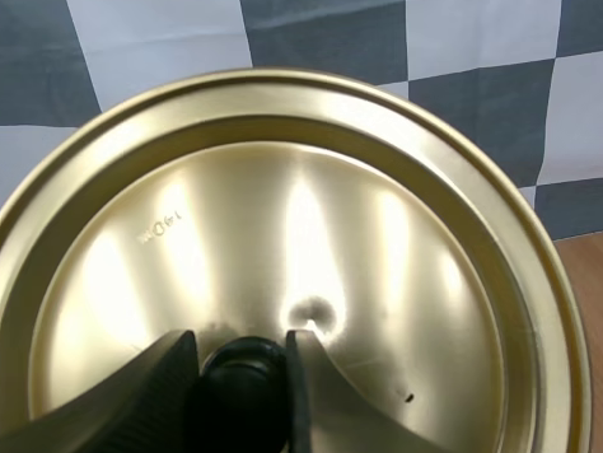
1. What's the range from the camera to the surface at (225, 107)? Reply in plain English.
Roughly 15.2 cm.
2. is the surface at (425, 275) closer than 8 cm to the camera
(Y/N)
N.
3. From this vantage point, how far off is the surface at (261, 253)? Reply in plain English.
Depth: 15.1 cm.
4. Guess how far the surface at (228, 182) is from the lens. Reply in plain English.
Estimated at 15.5 cm.
5. distance camera the surface at (426, 138)
Reply in plain English.
14.9 cm from the camera.
6. Along the viewing direction, how far away is the surface at (513, 360)? Reply in plain English.
Close to 14.4 cm.
7. How far does the surface at (367, 36) lie from the point of view of this shot? Reply in plain English.
It's 48.8 cm away.
